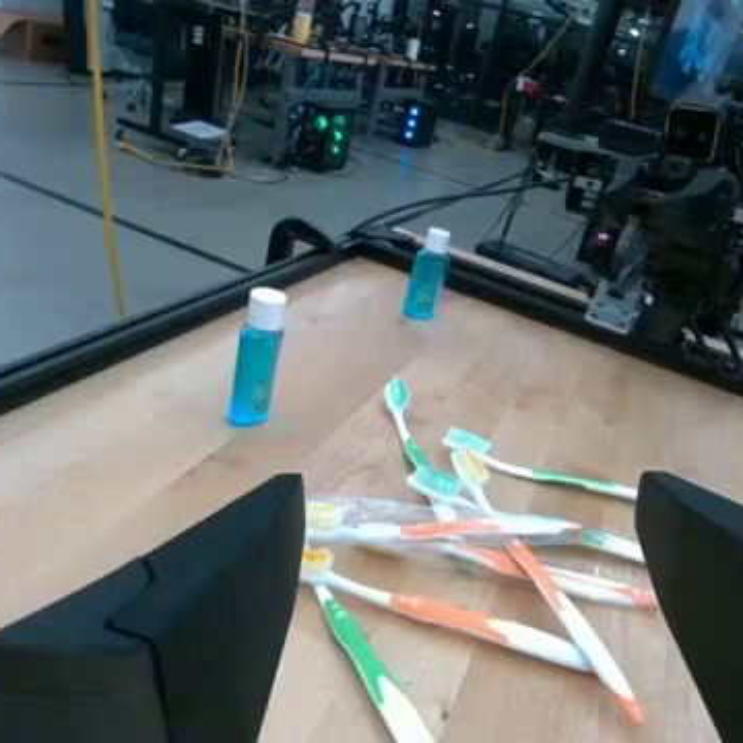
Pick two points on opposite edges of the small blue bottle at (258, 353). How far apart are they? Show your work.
True size ≈ 9.3 cm
Edge pixels: (247, 427), (268, 290)
Size in pixels = sqrt((268 - 247)^2 + (427 - 290)^2) = 139 px
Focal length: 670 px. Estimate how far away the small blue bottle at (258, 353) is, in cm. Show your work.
Depth = focal length * true size / size in pixels = 670 * 9.3 / 139 = 44.8 cm
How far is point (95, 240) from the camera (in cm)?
293.1
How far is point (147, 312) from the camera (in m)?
0.52
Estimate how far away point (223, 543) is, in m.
0.08
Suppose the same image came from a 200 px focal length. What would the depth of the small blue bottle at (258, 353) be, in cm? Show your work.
Depth = focal length * true size / size in pixels = 200 * 9.3 / 139 = 13.4 cm
